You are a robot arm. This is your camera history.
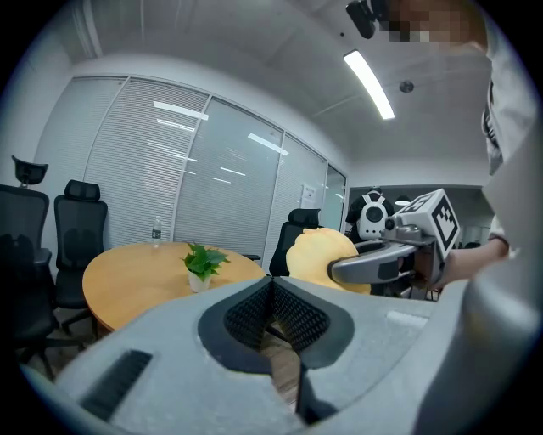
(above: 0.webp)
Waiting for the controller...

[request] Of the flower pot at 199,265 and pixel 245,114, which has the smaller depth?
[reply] The nearer one is the flower pot at 199,265.
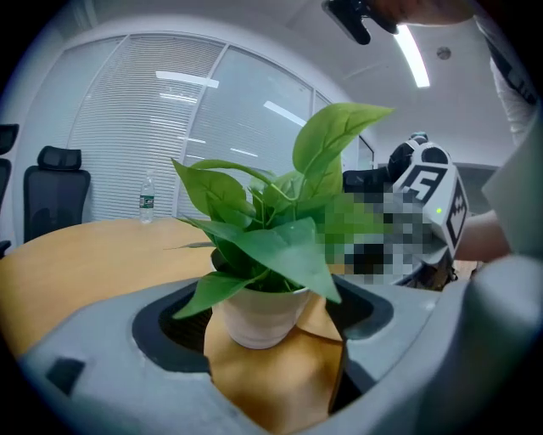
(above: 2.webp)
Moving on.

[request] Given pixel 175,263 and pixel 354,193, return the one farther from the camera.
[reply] Pixel 354,193 is more distant.
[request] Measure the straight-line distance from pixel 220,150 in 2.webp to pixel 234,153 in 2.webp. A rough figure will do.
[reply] I'd say 0.1 meters.
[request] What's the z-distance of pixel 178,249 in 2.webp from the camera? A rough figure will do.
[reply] Depth: 0.3 meters.
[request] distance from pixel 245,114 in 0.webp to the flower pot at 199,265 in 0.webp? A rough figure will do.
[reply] Straight line: 1.7 meters.
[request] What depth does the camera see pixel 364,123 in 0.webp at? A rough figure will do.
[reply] 2.2 meters or so.
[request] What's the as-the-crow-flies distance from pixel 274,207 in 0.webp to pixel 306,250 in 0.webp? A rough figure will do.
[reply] About 1.5 meters apart.
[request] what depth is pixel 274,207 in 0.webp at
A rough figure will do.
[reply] It's about 1.7 meters away.
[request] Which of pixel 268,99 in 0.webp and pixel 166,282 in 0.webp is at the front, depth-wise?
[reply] The closer one is pixel 166,282 in 0.webp.
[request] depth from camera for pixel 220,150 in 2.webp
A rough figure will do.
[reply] Estimated at 0.8 meters.
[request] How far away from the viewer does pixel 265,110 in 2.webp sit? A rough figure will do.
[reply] The camera is 0.9 meters from pixel 265,110 in 2.webp.
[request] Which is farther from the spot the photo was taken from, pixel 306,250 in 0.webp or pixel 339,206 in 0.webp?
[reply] Pixel 339,206 in 0.webp, by depth.
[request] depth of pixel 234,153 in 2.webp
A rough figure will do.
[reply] Depth: 0.9 meters.
